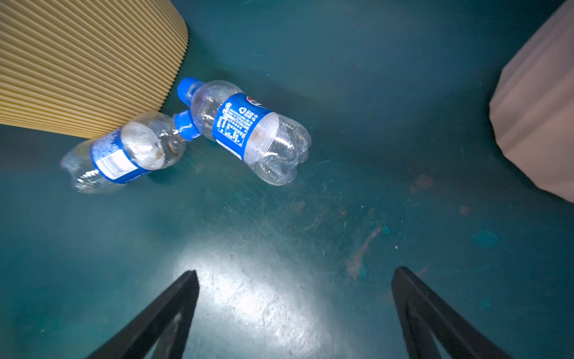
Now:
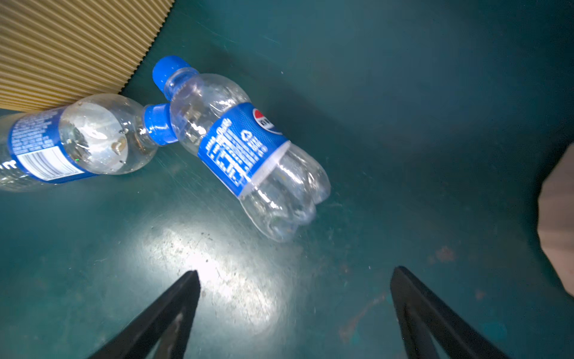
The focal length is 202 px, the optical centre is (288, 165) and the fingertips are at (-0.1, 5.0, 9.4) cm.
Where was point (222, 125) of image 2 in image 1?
[226, 107]
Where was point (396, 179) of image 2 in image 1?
[369, 131]
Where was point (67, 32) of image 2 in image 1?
[116, 71]
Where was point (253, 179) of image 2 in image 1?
[251, 137]
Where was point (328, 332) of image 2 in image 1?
[338, 270]
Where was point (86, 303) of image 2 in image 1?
[142, 284]
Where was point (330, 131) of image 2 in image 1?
[311, 108]
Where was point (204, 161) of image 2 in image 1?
[217, 139]
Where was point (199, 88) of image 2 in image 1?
[207, 90]
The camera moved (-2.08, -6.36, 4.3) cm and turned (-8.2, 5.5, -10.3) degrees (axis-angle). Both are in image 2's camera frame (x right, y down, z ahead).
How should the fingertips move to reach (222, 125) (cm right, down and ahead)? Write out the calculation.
Same point in image 1: (226, 107)
Lens distortion: small
With the camera's turn undone = (226, 107) rotated by (8.2, -5.5, 10.3) degrees = (215, 58)
Shift in y = 58 - 125 = -67 px
Pixels from centre = 58 - 165 = -107 px
Depth = (focal length * move down - pixels from centre * move ahead) / shift = (202 * (-6.36) - (-107) * 4.3) / (-67) = (-1284.72 - (-460.1)) / (-67) = -824.62 / (-67) = 12.3 cm
Right of the camera: about -3.9 cm
Down from the camera: about -2.2 cm
Offset = (right, down, depth) - fingertips = (-3.9, -2.2, 12.3) - (-0.1, 5.0, 9.4) = (-3.8, -7.2, 2.9) cm
Between the fingers? no
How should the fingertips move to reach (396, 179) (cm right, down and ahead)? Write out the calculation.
Same point in image 1: (369, 131)
Lens distortion: small
With the camera's turn undone = (369, 131) rotated by (8.2, -5.5, 10.3) degrees = (357, 116)
Shift in y = 116 - 179 = -63 px
Pixels from centre = 116 - 165 = -49 px
Depth = (focal length * move down - pixels from centre * move ahead) / shift = (202 * (-6.36) - (-49) * 4.3) / (-63) = (-1284.72 - (-210.7)) / (-63) = -1074.02 / (-63) = 17.0 cm
Right of the camera = (x - centre x) * depth / focal length = (396 - 288) * 17.0 / 202 = 9.1 cm
Down from the camera = (y - centre y) * depth / focal length = (179 - 165) * 17.0 / 202 = 1.2 cm
Offset = (right, down, depth) - fingertips = (9.1, 1.2, 17.0) - (-0.1, 5.0, 9.4) = (9.2, -3.8, 7.6) cm
Between the fingers? no
